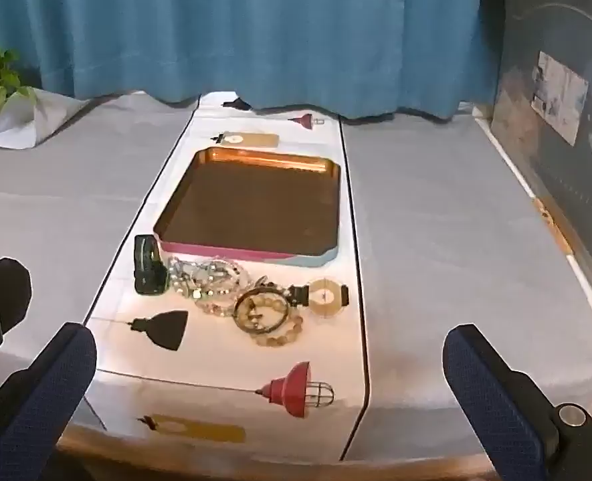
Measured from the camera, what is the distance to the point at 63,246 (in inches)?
20.80

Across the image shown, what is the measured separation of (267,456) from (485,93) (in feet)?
2.829

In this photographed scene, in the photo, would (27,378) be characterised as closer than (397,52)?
Yes

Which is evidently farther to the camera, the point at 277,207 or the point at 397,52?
the point at 397,52

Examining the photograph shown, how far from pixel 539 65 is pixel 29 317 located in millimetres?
891

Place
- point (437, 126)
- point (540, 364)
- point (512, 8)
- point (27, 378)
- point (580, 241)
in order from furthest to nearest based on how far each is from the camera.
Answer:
point (437, 126), point (512, 8), point (580, 241), point (540, 364), point (27, 378)

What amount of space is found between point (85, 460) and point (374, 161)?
874mm

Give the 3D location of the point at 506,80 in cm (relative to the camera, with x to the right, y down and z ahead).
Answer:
(45.9, -33.0, 75.4)

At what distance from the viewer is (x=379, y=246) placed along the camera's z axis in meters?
0.565

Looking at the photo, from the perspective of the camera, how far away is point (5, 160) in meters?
0.695

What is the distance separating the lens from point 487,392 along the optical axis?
0.093 meters

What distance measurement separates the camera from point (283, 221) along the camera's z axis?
0.599 m

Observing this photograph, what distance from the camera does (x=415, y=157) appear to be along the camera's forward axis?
75.5cm

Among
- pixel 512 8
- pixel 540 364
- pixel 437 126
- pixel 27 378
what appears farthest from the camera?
pixel 437 126

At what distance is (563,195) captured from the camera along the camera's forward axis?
58.2 cm

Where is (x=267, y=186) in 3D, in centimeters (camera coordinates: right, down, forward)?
(-4.6, -8.8, 66.5)

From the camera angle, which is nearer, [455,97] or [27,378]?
[27,378]

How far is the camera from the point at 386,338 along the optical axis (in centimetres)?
45.0

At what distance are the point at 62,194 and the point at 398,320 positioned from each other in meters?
0.565

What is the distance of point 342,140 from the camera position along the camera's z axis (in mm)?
794

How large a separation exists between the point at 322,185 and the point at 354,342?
30.5 cm

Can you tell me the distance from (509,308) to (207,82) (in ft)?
2.497

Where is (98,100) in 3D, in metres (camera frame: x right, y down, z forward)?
(-0.493, -0.346, 0.904)
